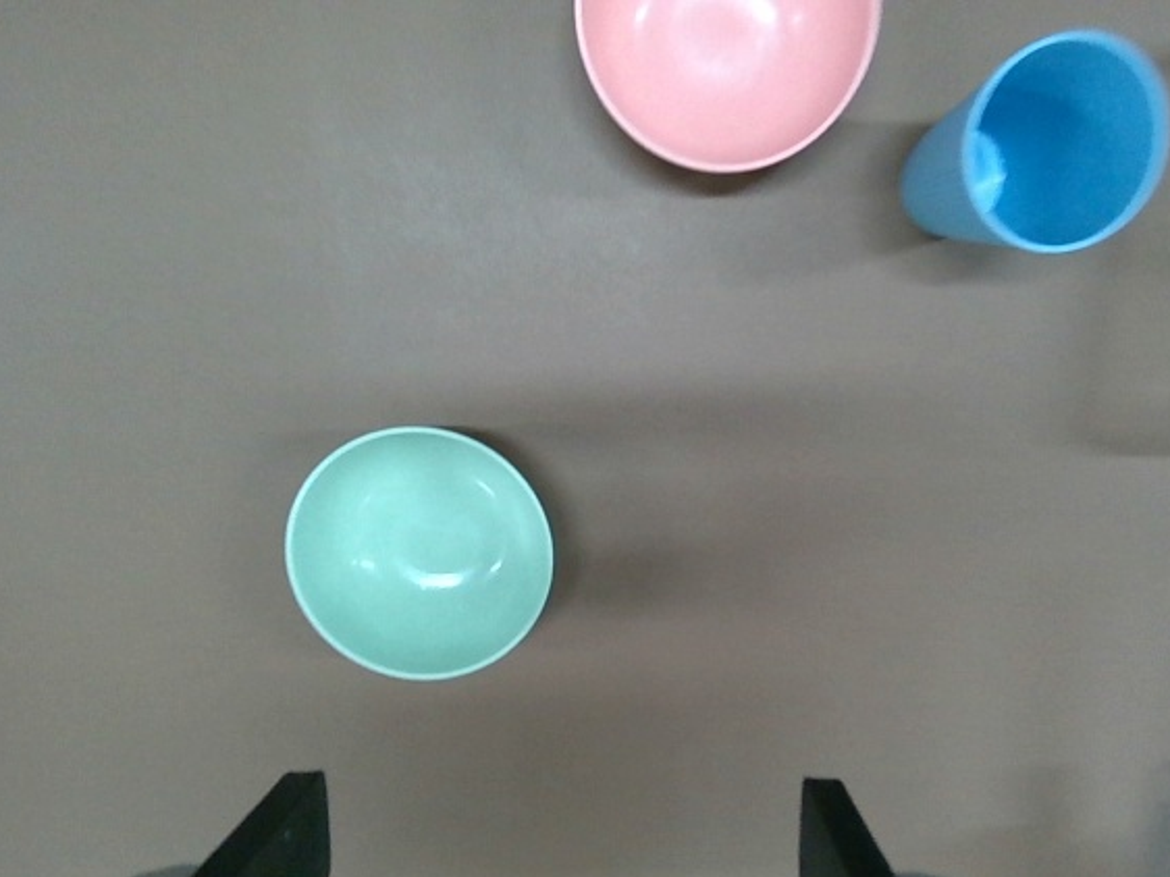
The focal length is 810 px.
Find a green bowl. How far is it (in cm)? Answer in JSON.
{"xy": [418, 535], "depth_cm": 45.4}
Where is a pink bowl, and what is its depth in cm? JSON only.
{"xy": [724, 84], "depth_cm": 39.9}
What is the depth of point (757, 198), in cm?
42.2
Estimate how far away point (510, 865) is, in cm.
51.5
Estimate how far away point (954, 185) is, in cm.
35.0
